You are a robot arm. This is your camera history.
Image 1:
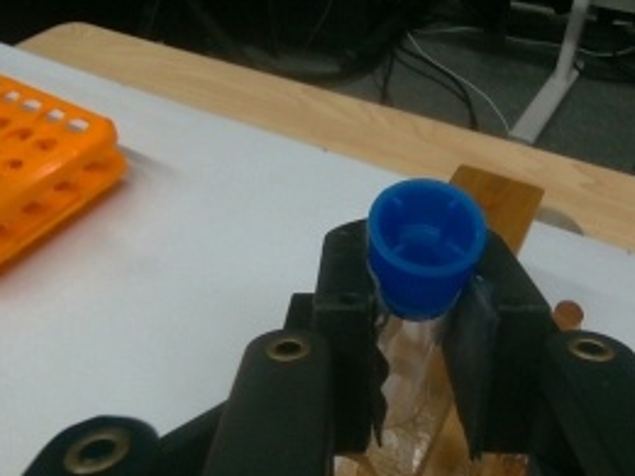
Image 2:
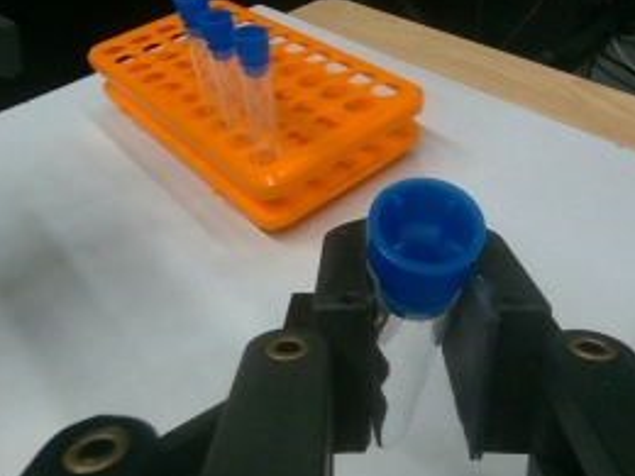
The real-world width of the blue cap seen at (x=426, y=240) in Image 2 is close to 0.017 meters.
